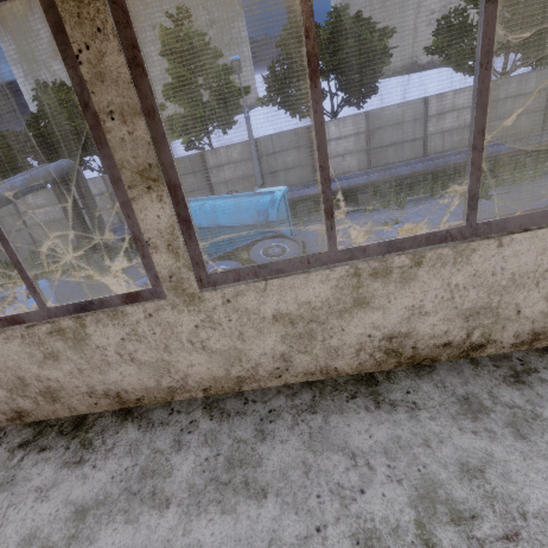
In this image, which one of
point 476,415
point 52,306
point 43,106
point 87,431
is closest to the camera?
point 476,415

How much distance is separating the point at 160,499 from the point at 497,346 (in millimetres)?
2202

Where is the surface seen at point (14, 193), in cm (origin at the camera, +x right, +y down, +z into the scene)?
(-834, -254, 1180)

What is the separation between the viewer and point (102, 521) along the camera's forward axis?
5.94ft

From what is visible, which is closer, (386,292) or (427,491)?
(427,491)

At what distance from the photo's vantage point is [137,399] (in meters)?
2.54

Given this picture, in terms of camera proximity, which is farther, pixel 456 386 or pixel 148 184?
pixel 456 386

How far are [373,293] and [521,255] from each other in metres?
0.78

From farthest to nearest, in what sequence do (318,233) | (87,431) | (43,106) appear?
1. (43,106)
2. (318,233)
3. (87,431)

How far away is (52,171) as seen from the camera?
563 inches

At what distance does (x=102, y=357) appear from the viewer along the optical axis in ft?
7.77

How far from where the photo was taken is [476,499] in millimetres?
1678

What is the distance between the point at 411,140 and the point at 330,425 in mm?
21886

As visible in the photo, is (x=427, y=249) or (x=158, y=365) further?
(x=158, y=365)

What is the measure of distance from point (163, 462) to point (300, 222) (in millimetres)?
17060

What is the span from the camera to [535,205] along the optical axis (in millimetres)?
15813

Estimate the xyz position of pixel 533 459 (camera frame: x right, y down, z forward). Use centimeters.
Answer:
(121, 88, 182)

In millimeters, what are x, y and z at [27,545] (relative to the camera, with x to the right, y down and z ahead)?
(-1293, 1422, 1744)

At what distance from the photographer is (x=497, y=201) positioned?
55.5 feet

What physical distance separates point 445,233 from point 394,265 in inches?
11.7

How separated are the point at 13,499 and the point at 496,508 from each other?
256cm

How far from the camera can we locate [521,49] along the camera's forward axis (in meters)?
21.9

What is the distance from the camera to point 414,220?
16.8 meters
